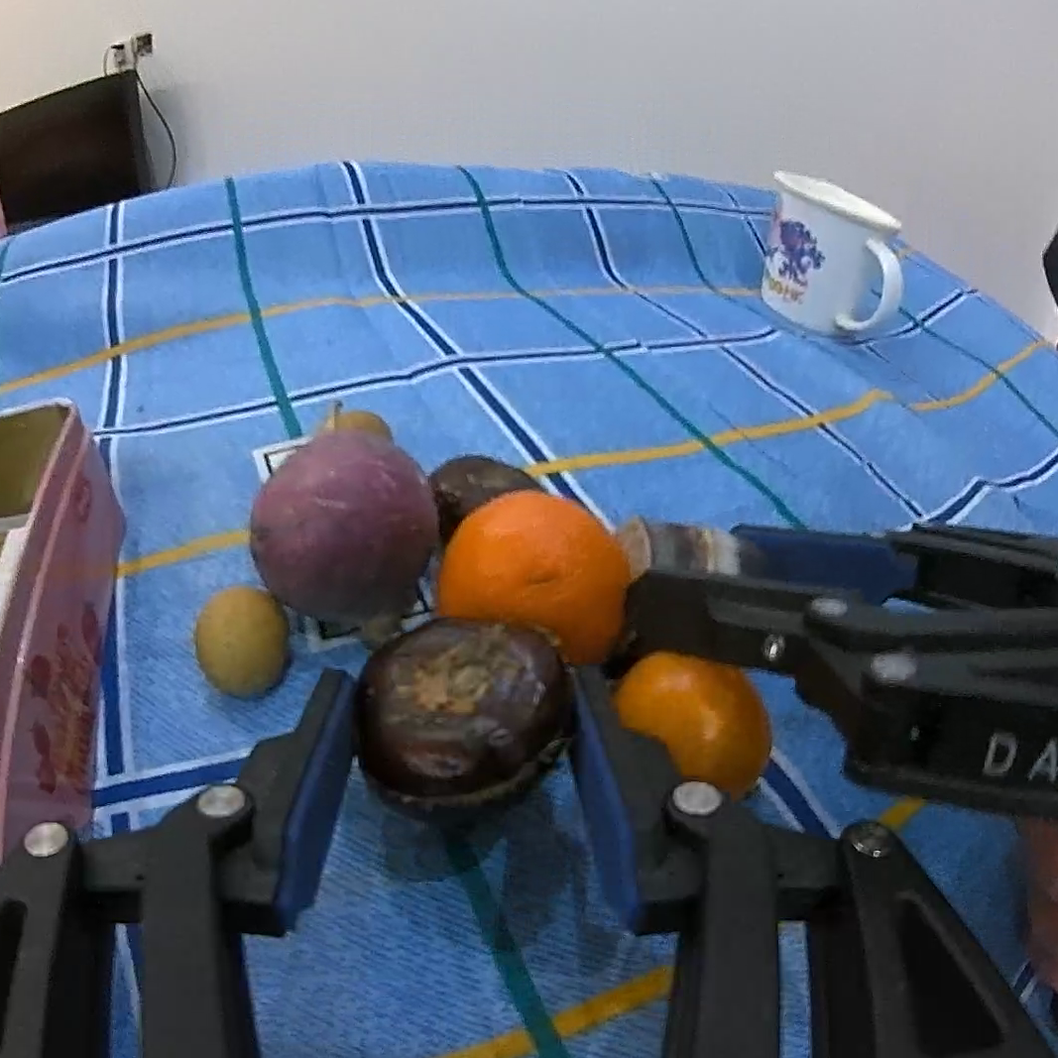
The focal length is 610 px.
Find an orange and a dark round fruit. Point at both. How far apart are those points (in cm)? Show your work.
Orange: pixel (534, 558), depth ~ 13.2 cm
Dark round fruit: pixel (463, 706), depth ~ 10.2 cm
Offset in the image plane ~ 2.9 cm
Depth offset = 13.2 - 10.2 = 3.0 cm
Distance = sqrt(offset in the image plane**2 + depth offset**2) = sqrt(2.9**2 + 3.0**2) = 4.2 cm
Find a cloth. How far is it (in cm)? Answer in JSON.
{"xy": [584, 330], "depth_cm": 30.7}
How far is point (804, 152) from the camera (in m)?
0.950
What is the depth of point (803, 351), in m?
0.307
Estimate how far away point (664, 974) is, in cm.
9.9
